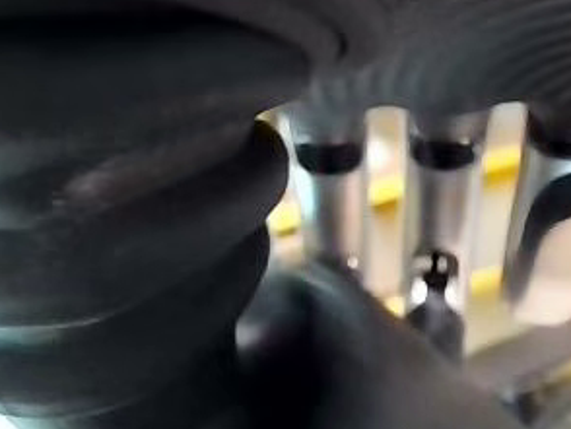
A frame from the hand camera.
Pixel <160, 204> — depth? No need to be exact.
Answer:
Maybe 6 centimeters.
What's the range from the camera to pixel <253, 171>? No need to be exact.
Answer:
It's roughly 7 centimeters from the lens.
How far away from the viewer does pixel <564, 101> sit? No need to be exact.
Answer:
About 9 centimeters from the camera.
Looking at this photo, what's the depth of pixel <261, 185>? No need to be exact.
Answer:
Estimated at 7 centimeters.
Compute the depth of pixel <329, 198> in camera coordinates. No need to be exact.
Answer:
The camera is 13 centimeters from pixel <329, 198>.
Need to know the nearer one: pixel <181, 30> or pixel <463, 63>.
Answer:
Pixel <181, 30> sits closer.
